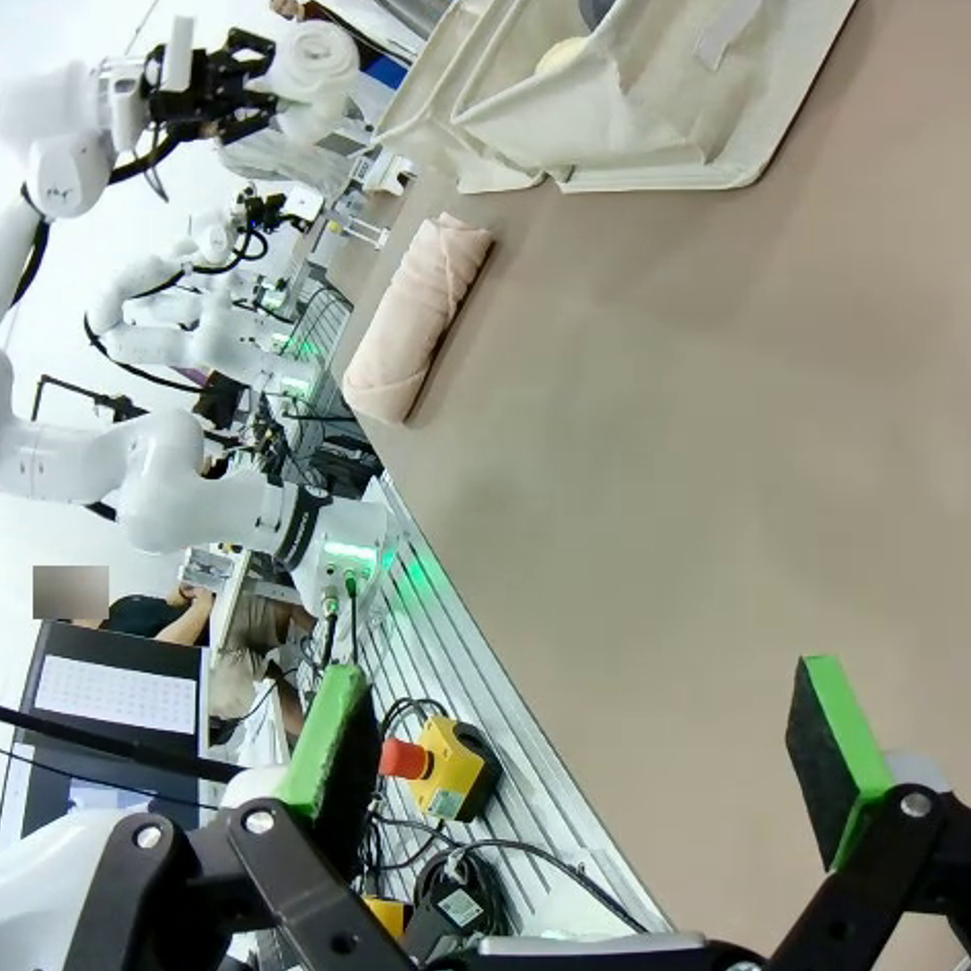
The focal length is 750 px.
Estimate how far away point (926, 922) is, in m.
0.198
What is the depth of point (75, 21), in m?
3.240
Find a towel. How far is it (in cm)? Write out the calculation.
Position in the image: (385, 375)
Edge pixels: (366, 414), (461, 222)
Span in the image = sqrt((461 - 366)**2 + (414 - 222)**2) = 214 px
Real span ~ 21.3 cm
Distance from the camera = focal length * real span / span in the image = 750 * 21.3 / 214 = 74.6 cm
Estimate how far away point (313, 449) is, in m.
1.971
